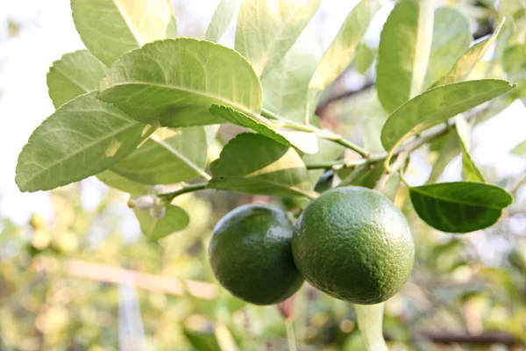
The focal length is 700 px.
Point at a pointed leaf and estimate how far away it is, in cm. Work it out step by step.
Pixel: (181, 83)
Edge pixels: (101, 83), (259, 82)
Size in pixels = √((259 - 101)² + (83 - 82)²) = 158 px
Real size ≈ 5.7 cm
Distance from the camera = focal length · real size / size in pixels = 700 · 5.7 / 158 = 25.3 cm
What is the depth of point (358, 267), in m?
0.268
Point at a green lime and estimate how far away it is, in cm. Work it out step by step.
Pixel: (354, 246)
Edge pixels: (301, 215), (408, 277)
Size in pixels = √((408 - 301)² + (277 - 215)²) = 124 px
Real size ≈ 4.8 cm
Distance from the camera = focal length · real size / size in pixels = 700 · 4.8 / 124 = 27.1 cm
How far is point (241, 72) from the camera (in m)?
0.263
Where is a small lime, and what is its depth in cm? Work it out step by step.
Pixel: (255, 254)
Edge pixels: (237, 208), (273, 303)
Size in pixels = √((273 - 237)² + (303 - 208)²) = 102 px
Real size ≈ 4.4 cm
Distance from the camera = focal length · real size / size in pixels = 700 · 4.4 / 102 = 30.2 cm
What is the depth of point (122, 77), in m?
0.239
